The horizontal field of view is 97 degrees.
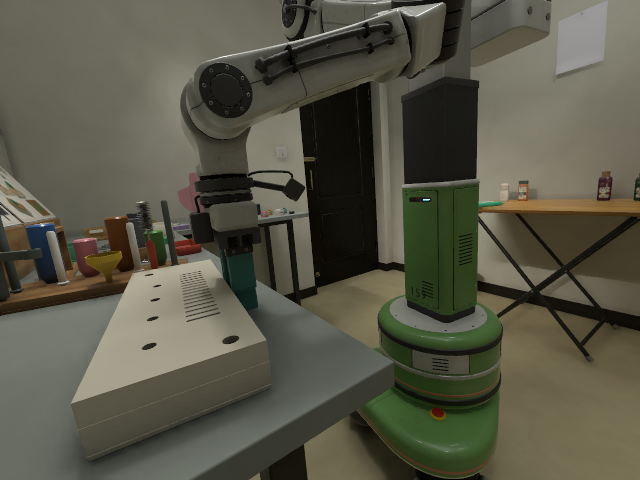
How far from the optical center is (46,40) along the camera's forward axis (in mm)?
1468

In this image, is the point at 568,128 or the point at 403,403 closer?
the point at 403,403

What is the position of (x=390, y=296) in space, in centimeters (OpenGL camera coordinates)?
(59.3, -47.5, -240.5)

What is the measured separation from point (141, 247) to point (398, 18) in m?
0.764

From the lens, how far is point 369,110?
9.372 ft

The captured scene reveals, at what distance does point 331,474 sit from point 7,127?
214.3cm

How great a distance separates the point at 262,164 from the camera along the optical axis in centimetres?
218.0

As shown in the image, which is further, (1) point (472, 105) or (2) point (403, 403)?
(2) point (403, 403)

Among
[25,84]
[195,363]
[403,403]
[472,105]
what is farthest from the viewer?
[25,84]

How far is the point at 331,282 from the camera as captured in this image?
2.823 m

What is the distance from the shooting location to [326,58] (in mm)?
287

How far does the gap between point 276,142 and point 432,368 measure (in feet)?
6.274

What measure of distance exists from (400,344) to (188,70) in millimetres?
2026

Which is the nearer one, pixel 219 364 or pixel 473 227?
pixel 219 364

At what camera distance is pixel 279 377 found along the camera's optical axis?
24.3cm

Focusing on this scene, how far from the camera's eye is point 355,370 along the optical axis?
0.244 meters

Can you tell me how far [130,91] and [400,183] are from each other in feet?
7.460

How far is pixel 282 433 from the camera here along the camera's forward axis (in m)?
0.194

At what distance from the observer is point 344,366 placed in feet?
0.823

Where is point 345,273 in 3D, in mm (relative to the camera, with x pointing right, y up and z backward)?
(260, -341, -2911)

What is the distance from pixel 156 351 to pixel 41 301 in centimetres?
40.7

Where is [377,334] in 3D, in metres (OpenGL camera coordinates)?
(0.367, -0.603, -1.825)

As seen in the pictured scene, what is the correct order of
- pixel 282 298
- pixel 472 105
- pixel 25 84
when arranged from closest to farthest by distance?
pixel 282 298 → pixel 472 105 → pixel 25 84
